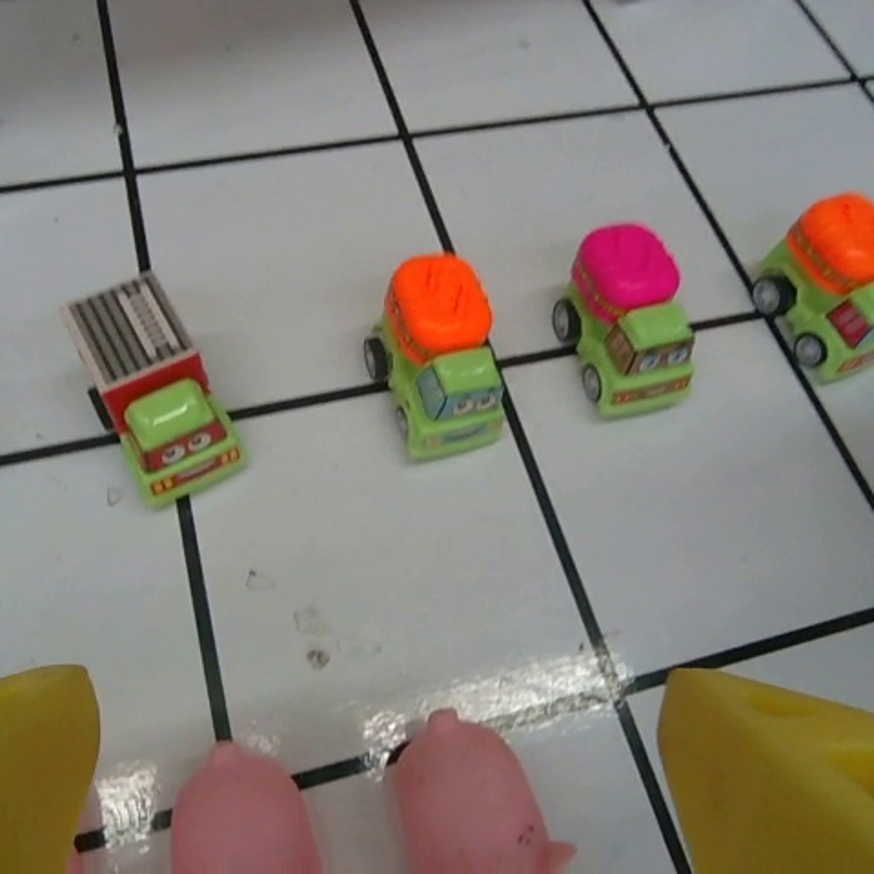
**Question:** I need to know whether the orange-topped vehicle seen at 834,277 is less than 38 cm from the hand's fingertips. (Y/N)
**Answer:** Y

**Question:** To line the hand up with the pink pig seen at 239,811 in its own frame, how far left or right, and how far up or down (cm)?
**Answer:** left: 2.8 cm, down: 6.3 cm

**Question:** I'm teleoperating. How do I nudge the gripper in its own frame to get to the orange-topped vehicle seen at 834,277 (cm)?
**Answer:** right: 14.0 cm, up: 2.0 cm, forward: 14.9 cm

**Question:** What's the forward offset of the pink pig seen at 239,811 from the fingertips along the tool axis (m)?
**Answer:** 0.030 m

